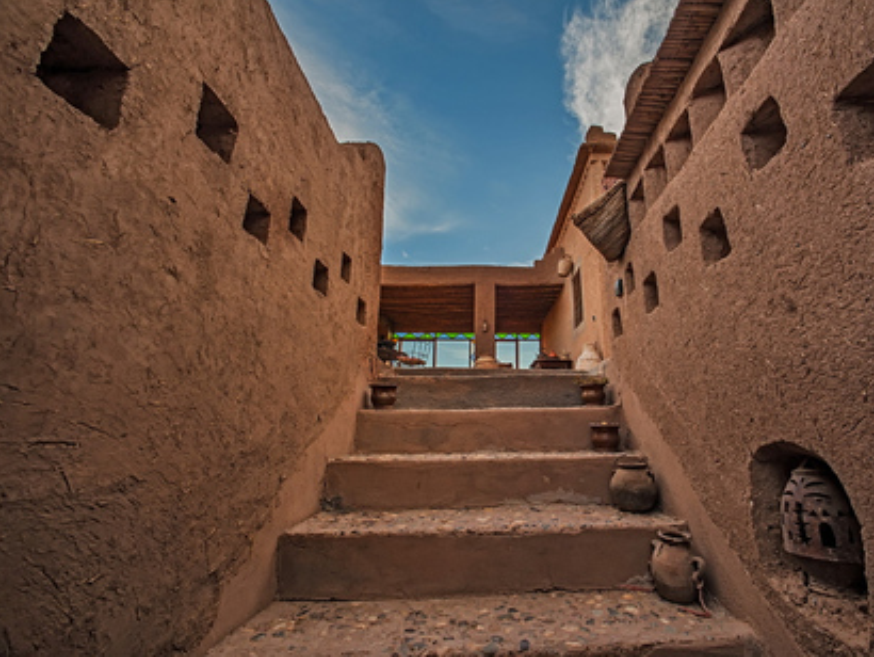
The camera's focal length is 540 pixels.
**Estimate the real-world distance between the clay pot at column 676, row 568 and the lantern in niche at column 819, row 517.
[1] 0.58 m [2] 0.27 m**
1

**Which has the lower depth value, pixel column 122, row 299 or the concrete step at column 461, row 551?
[1] pixel column 122, row 299 [2] the concrete step at column 461, row 551**
1

**Would you say the lantern in niche at column 819, row 517 sits under 3 m away from the camera?
[1] No [2] Yes**
2

**Is distance camera to the clay pot at column 676, row 568 smaller than 3 m?
[1] Yes [2] No**
1

